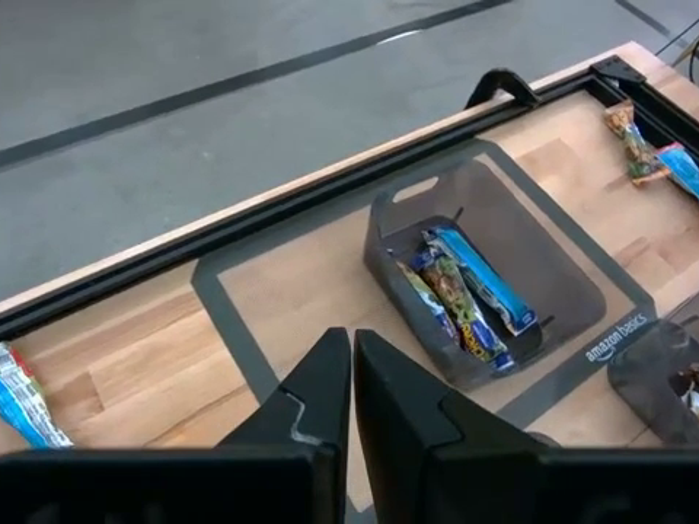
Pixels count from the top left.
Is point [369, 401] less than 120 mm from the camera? Yes
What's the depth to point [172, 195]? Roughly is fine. 1500 mm
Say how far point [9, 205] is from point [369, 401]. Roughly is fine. 1682 mm
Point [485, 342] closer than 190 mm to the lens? No
